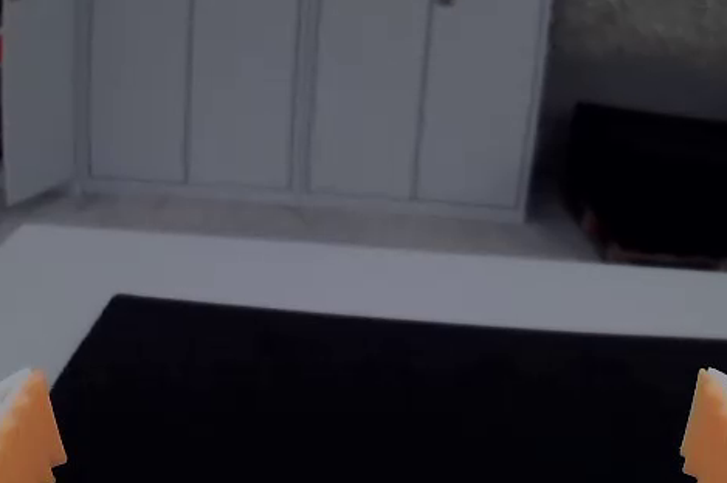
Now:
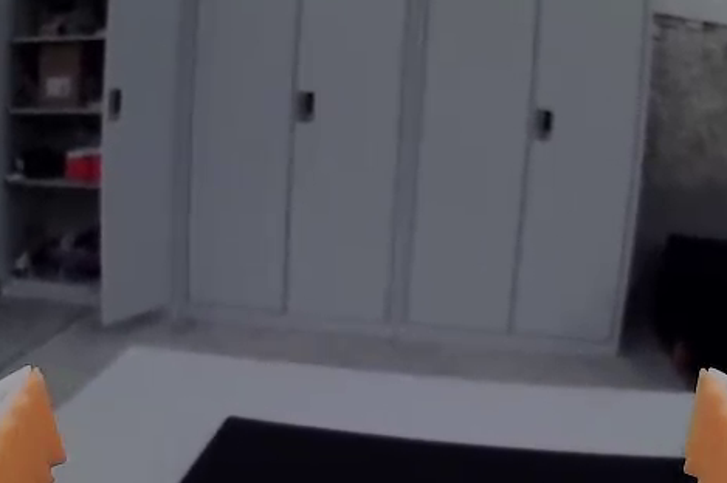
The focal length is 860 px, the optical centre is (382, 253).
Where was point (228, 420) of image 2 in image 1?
[115, 298]
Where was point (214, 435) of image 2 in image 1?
[100, 315]
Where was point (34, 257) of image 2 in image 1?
out of view
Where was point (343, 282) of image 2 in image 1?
[244, 150]
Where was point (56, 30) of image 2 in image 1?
out of view
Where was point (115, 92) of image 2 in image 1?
out of view
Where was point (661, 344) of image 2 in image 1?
[569, 212]
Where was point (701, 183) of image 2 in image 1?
[611, 52]
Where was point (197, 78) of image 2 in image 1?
out of view
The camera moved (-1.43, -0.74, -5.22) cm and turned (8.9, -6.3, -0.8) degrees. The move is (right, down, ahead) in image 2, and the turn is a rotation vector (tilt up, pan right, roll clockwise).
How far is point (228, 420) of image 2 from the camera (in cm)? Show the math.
In image 1: (115, 298)
Lens distortion: too large to triangulate
Estimated depth ~ 96.6 cm
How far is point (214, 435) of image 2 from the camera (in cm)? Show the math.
In image 1: (100, 315)
Lens distortion: too large to triangulate
Estimated depth ~ 92.1 cm
